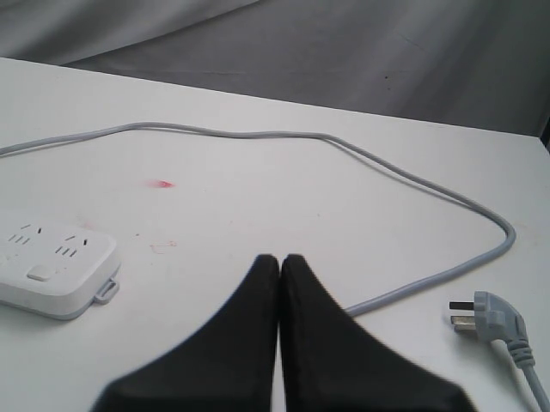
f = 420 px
Q: camera to the spot at (335, 28) distance pls
[centimetres] Round it. Digits only.
A: 108
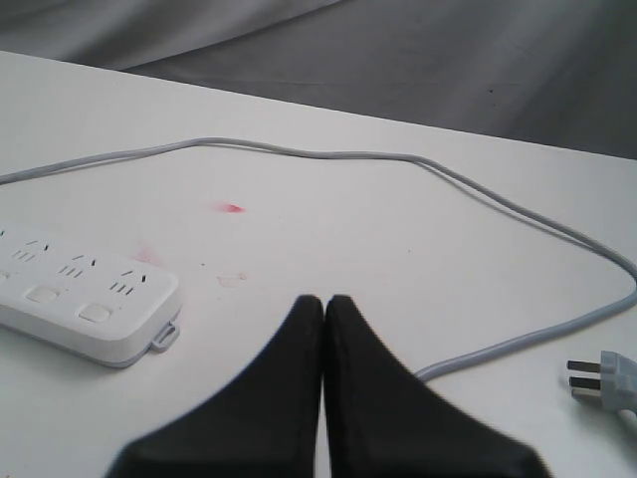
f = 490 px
Q: camera to the plug at (604, 378) distance pls
[centimetres] Round it. Digits only.
A: 29
